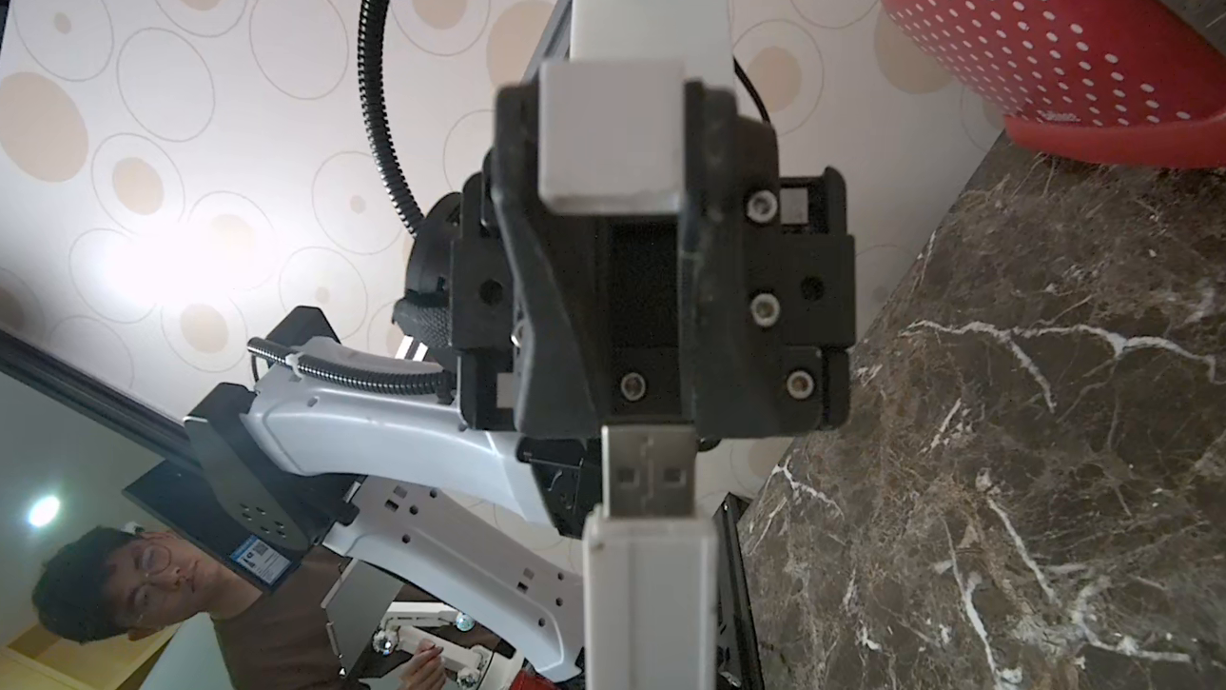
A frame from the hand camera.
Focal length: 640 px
1. From the camera's view, to catch the red toaster before it topples sideways into the white usb drive, put the support on its right or left side?
a) left
b) right
a)
2. Which direction should a lid resting on the red toaster be shifted in the image to cover the white usb drive instead, left or right?
a) left
b) right
a)
3. After turning the picture upside down, would the white usb drive end up nearer the bottom edge than the red toaster?
a) yes
b) no
b)
4. If you moved straight from the lens to each object at the same pace, which trip, to the white usb drive or the red toaster, would be slower?
a) the white usb drive
b) the red toaster
b)
5. If this photo were turned upside down, which would then appear lower in it: the white usb drive or the red toaster?
a) the white usb drive
b) the red toaster
b)
